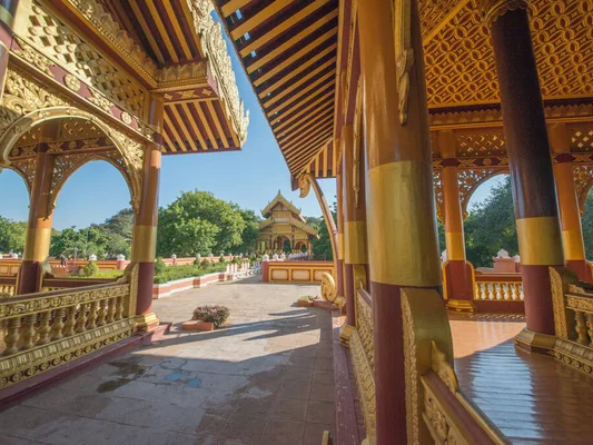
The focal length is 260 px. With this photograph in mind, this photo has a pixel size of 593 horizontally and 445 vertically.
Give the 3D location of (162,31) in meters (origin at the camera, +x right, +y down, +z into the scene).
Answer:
(-2.46, -3.49, 4.58)

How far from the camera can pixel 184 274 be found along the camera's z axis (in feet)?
43.8

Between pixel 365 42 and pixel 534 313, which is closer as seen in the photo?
pixel 365 42

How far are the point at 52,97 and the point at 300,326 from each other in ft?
18.5

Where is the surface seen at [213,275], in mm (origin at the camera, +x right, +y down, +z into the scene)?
(-4965, 3113, 14856)

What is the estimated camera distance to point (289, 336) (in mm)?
4916

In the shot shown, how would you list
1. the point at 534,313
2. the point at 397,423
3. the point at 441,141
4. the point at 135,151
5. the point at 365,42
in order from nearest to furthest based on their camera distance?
the point at 397,423
the point at 365,42
the point at 534,313
the point at 135,151
the point at 441,141

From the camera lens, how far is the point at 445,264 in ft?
21.3

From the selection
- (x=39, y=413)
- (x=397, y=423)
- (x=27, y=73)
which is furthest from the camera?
(x=27, y=73)

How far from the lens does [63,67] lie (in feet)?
10.6

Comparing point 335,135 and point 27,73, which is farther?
point 335,135

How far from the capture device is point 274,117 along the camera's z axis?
5.21 m

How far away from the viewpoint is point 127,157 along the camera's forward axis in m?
4.45

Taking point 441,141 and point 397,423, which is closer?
point 397,423

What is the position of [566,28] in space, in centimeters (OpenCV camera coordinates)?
(419, -302, 421)

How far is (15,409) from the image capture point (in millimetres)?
2432

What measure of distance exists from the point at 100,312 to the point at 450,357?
4907mm

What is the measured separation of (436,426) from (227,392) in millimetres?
2480

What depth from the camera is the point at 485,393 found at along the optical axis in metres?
2.23

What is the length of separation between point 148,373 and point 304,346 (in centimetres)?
236

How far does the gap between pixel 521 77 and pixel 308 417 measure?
4.91 m

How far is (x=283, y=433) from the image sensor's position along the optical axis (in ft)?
7.32

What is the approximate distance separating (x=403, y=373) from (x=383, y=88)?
167 cm
